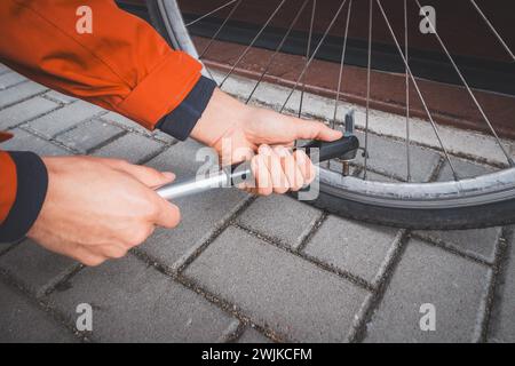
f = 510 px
<question>What length does the paving stone near (140, 305) have? Answer in mm.</question>
<answer>214</answer>
<question>Quick one: depth of the paving stone near (140, 305)? Answer in mm.</question>
<answer>597</answer>
<question>So how far away from us is the navy blue cuff near (188, 110) in this picture? Answer in mm.</question>
<answer>587</answer>
<question>the depth at the bicycle pump? Answer in mm.</question>
<answer>573</answer>
<question>If you measured straight from the paving stone near (140, 305) to the navy blue cuff near (188, 110) with a ruler, what would you get? Answer in mm.</question>
<answer>235</answer>
